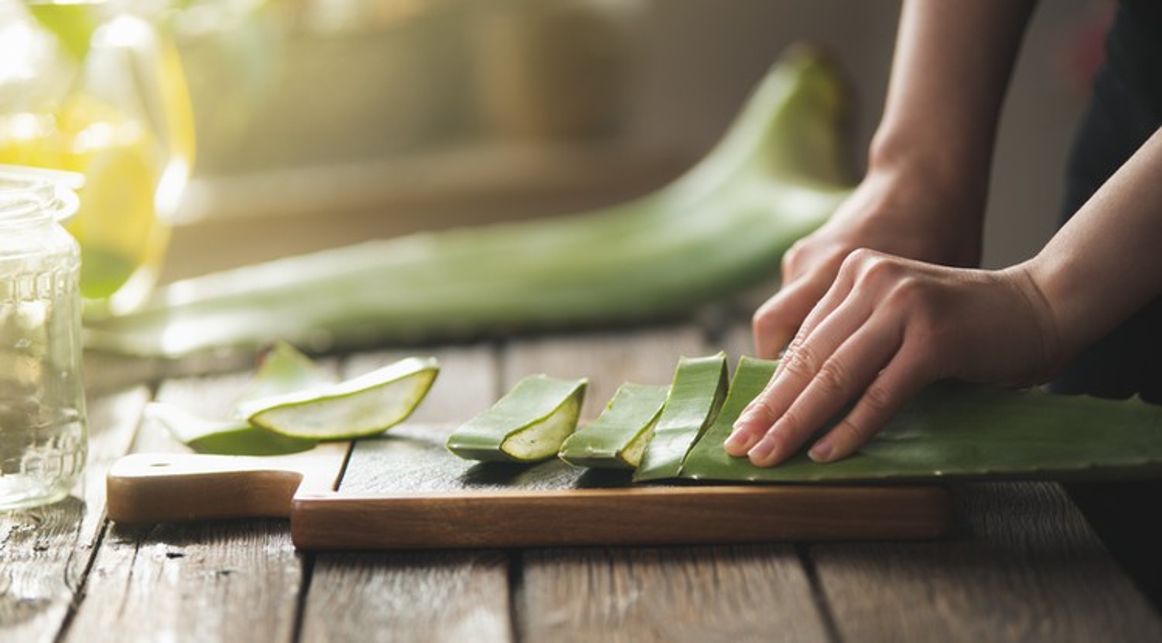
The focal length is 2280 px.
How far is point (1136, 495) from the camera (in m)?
1.11
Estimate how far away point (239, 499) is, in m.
1.05
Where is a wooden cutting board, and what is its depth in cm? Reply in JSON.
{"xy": [498, 501], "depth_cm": 99.9}
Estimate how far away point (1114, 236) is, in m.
1.01
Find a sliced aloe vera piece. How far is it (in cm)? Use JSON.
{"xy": [347, 403], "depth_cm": 112.9}
